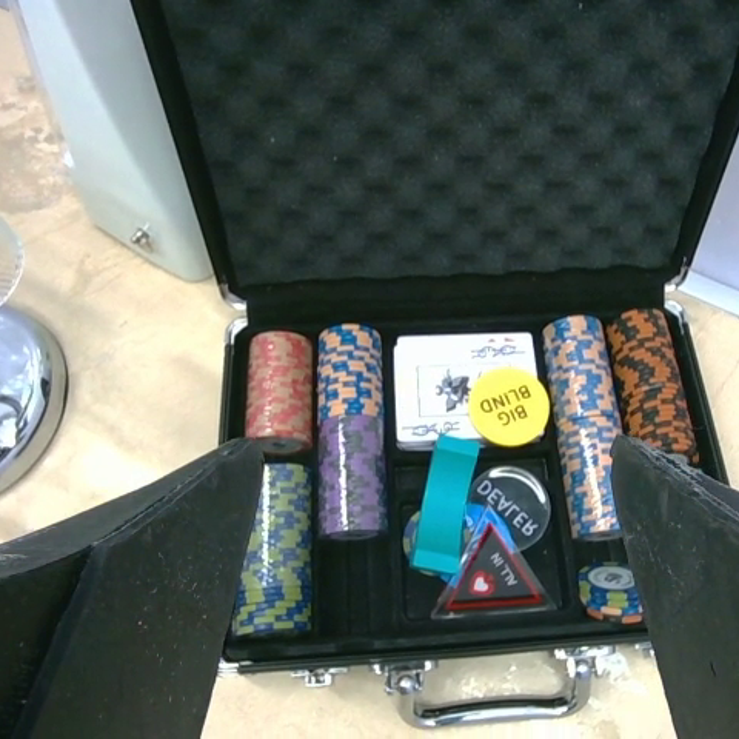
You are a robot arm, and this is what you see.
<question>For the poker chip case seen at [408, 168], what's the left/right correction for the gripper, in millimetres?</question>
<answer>17 mm left</answer>
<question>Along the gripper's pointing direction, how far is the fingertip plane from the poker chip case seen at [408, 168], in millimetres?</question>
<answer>227 mm</answer>
